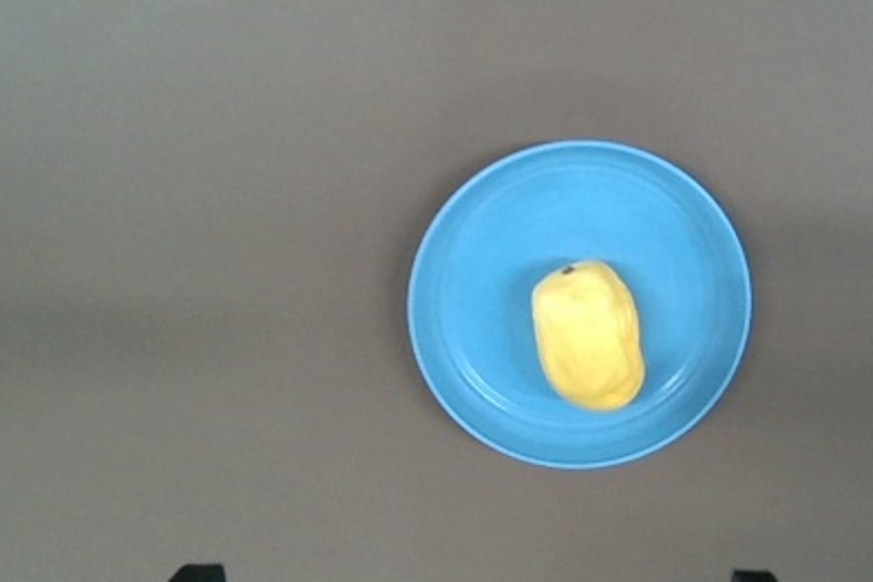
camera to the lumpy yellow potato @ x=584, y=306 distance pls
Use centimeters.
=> 46.7 cm.
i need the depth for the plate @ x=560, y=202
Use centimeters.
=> 49.1 cm.
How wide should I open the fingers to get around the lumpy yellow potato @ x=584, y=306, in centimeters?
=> 5.6 cm.
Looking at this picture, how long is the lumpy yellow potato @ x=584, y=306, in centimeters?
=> 8.4 cm.
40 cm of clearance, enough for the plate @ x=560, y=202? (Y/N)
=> Y.
